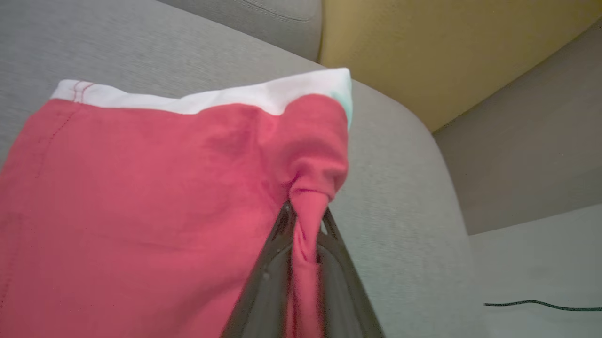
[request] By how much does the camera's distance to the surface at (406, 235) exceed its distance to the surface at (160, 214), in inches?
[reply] Estimated 3.4 in.
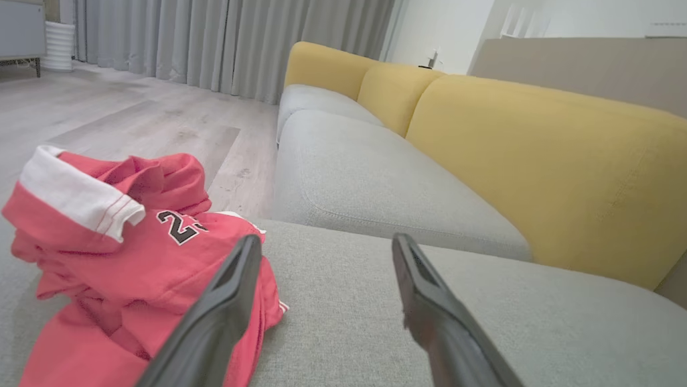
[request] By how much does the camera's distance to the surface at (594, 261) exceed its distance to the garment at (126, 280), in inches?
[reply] Estimated 20.8 in.
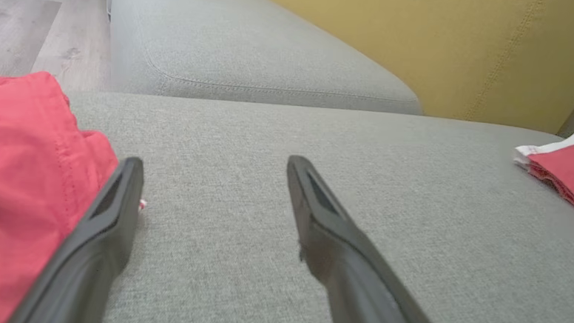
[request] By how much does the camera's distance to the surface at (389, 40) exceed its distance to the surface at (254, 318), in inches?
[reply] Estimated 28.9 in.
